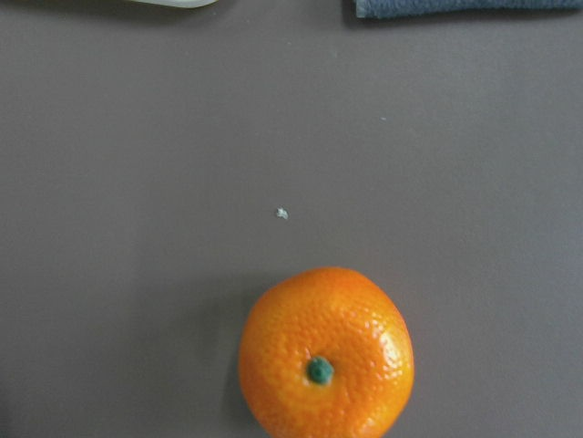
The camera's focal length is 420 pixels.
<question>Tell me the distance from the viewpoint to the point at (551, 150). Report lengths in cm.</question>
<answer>20.9 centimetres.</answer>
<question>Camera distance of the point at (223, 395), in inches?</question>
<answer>8.2 inches.</answer>
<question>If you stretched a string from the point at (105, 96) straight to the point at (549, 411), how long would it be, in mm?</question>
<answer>278 millimetres.</answer>
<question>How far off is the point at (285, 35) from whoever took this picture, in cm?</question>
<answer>23.1 centimetres.</answer>
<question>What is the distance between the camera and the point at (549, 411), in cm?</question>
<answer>19.4 centimetres.</answer>
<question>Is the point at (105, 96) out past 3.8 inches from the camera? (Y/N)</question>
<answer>Y.</answer>
